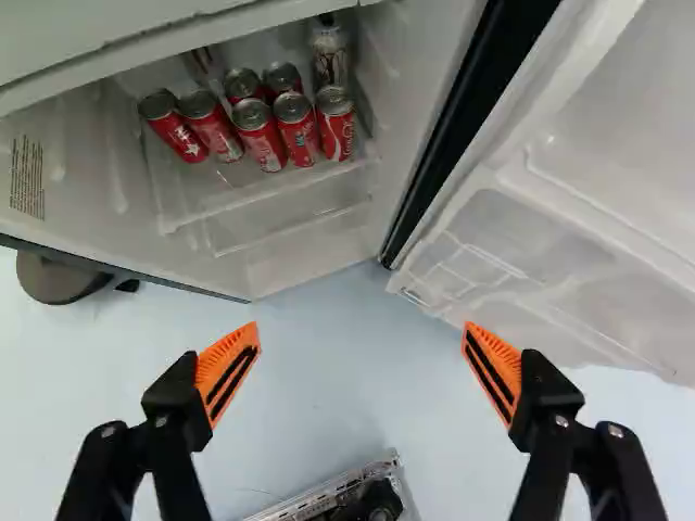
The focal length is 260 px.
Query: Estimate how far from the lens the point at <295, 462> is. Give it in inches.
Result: The camera is 27.3 in from the point at <295, 462>.
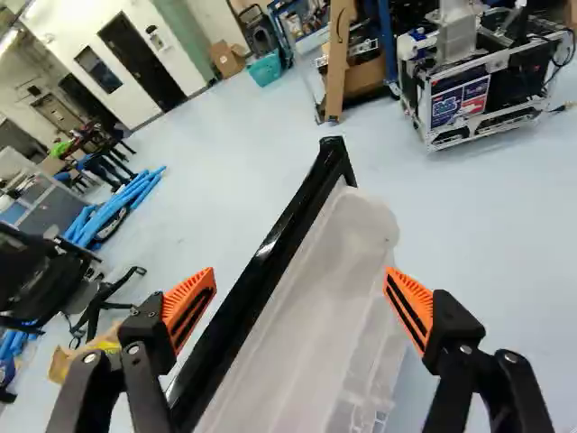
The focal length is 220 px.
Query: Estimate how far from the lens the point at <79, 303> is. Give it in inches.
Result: The camera is 58.5 in from the point at <79, 303>.
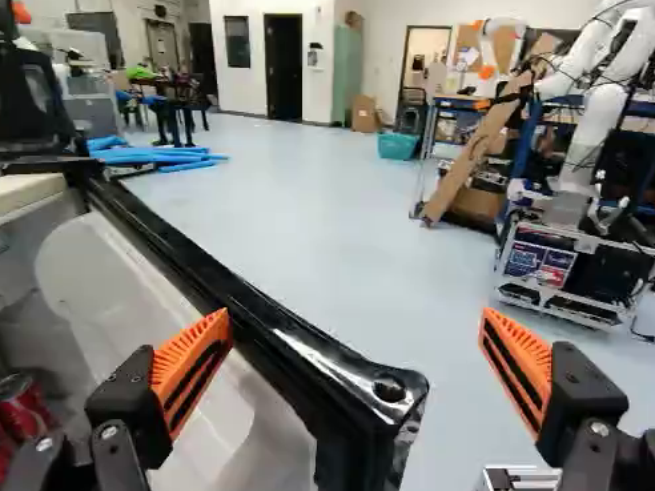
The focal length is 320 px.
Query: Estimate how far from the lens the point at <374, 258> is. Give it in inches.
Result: The camera is 74.7 in from the point at <374, 258>.
